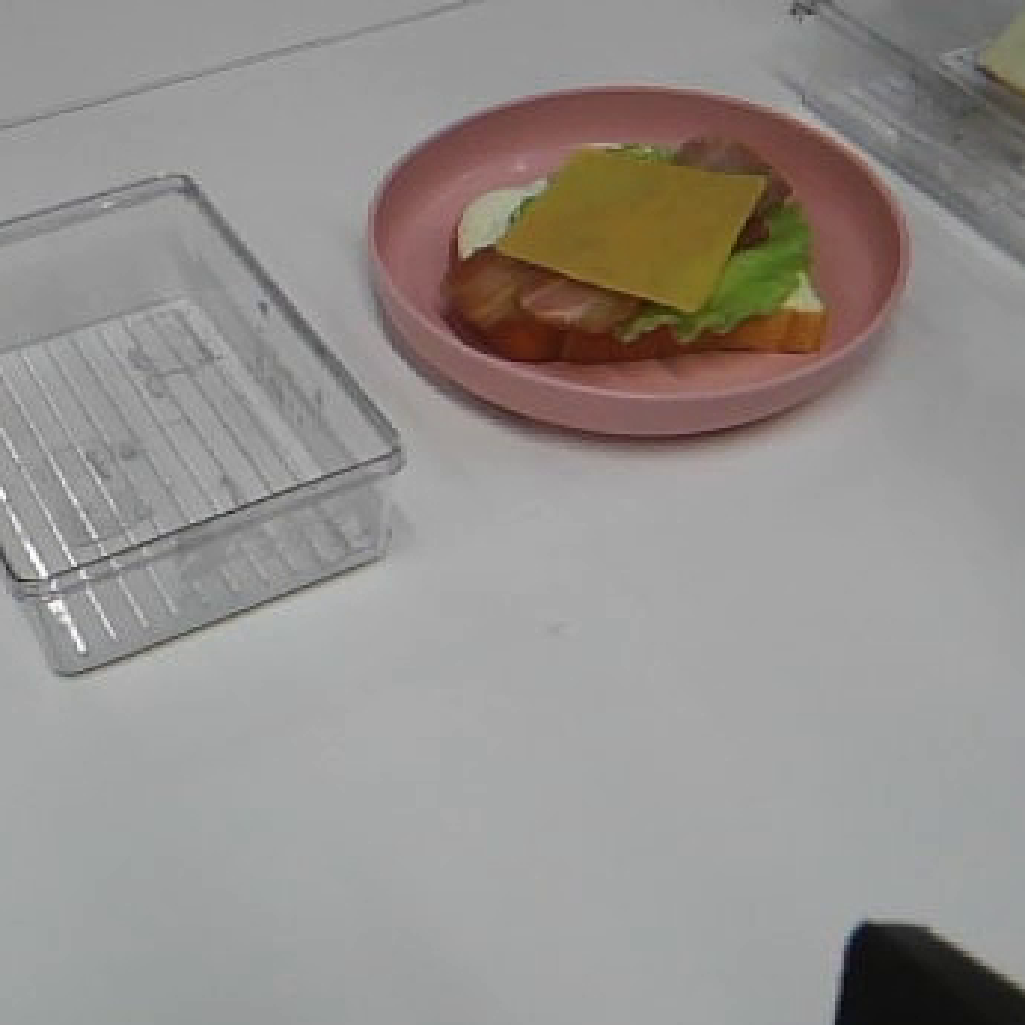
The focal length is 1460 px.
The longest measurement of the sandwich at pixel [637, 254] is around 135 millimeters.
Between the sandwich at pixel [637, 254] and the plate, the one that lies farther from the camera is the plate.
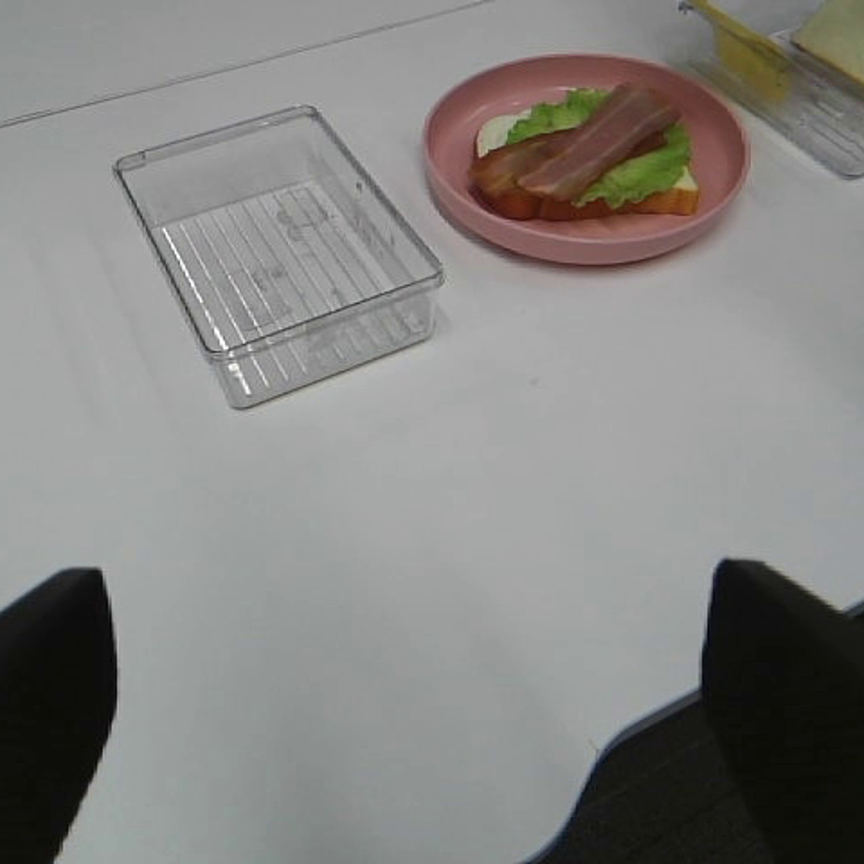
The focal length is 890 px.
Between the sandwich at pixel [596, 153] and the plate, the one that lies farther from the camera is the plate.
